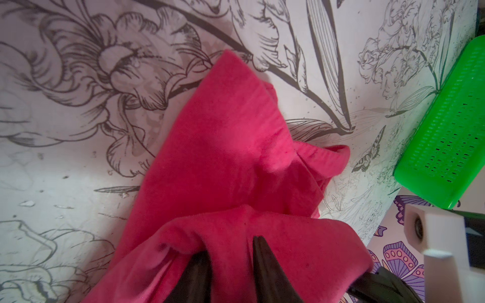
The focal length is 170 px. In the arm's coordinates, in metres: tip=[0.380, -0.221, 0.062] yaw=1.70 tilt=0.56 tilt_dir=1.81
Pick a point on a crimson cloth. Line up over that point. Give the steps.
Crimson cloth: at (235, 183)
Where the gripper would land: (202, 195)
Offset right in the picture ≈ 0.025 m
Offset up in the picture ≈ 0.006 m
Picture right, in the arm's axes = (cos(yaw), sin(yaw)) = (cos(1.70), sin(1.70)) = (-0.129, 0.992)
Picture up, in the arm's axes = (-sin(yaw), cos(yaw)) = (-0.992, -0.129)
Move = offset right × picture right + offset up × picture up = 0.025 × (-0.129, 0.992) + 0.006 × (-0.992, -0.129) = (-0.009, 0.024) m
Goal = tip + move = (0.380, -0.221) + (-0.009, 0.024) = (0.371, -0.197) m
Length of the move = √((-0.009)² + 0.024²) = 0.026 m
Lined up before moving (within 0.02 m)? 0.026 ≥ 0.02, so no
